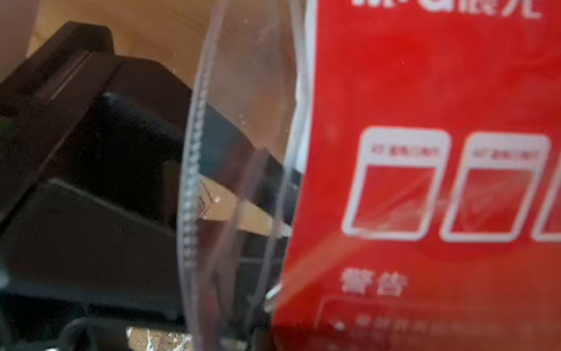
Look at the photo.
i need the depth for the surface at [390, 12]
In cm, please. 7.2 cm
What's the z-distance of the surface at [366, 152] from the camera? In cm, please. 8.2 cm
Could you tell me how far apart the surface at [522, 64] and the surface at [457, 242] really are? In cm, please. 3.0 cm
